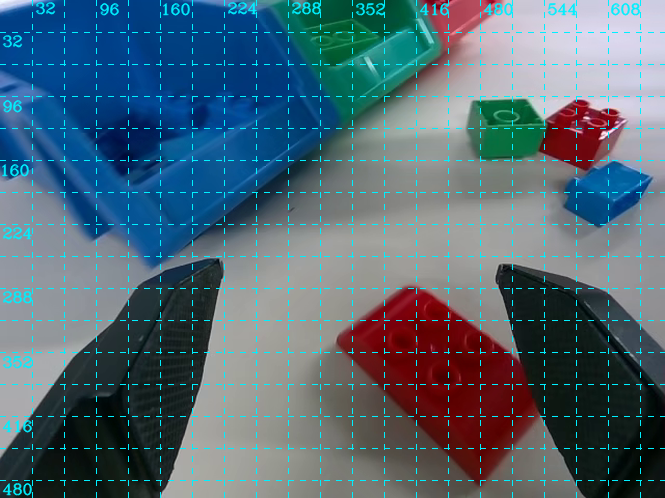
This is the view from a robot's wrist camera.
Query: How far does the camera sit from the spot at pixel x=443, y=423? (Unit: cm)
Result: 11.2
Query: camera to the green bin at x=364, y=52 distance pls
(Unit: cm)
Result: 23.5
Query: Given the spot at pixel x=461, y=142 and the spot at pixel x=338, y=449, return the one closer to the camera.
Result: spot at pixel x=338, y=449
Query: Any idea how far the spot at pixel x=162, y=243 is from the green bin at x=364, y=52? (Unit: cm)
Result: 16.1
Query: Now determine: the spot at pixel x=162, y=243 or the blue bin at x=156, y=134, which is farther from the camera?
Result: blue bin at x=156, y=134
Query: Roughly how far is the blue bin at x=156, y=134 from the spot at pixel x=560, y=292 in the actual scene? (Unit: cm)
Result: 24.6
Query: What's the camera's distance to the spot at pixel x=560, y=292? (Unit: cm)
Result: 7.9
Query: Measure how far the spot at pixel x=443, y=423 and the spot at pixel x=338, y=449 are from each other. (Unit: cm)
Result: 3.2
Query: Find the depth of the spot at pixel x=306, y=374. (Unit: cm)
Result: 13.9
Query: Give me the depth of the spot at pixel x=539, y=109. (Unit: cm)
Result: 26.0
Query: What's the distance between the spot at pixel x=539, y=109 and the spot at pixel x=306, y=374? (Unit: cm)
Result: 22.9
